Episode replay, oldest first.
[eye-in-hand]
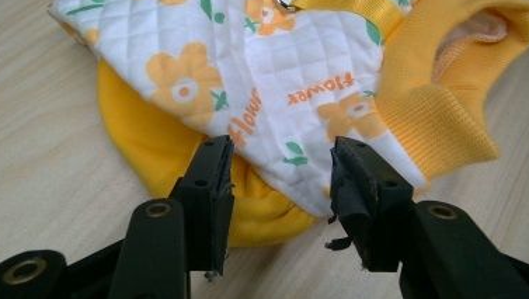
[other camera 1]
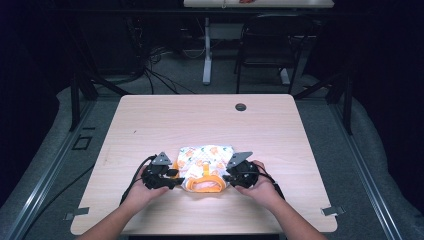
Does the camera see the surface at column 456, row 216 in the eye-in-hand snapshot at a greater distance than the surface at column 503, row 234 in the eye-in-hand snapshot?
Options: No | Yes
No
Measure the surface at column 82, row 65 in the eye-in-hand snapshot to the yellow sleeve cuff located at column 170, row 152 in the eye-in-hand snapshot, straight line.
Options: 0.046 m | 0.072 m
0.072 m
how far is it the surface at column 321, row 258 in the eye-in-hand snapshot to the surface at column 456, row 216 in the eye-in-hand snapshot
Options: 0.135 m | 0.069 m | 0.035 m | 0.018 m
0.069 m
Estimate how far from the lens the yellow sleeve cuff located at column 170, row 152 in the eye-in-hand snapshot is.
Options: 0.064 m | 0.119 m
0.119 m
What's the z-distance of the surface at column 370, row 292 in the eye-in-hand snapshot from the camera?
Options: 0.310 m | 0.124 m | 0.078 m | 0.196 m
0.124 m
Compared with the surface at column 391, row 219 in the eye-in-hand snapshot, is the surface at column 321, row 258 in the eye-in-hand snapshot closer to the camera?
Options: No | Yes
No
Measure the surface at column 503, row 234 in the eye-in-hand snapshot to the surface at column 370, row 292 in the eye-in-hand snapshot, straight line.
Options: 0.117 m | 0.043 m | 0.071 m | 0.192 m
0.071 m
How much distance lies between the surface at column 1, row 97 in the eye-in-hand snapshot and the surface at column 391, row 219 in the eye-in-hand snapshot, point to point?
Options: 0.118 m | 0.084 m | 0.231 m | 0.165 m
0.165 m
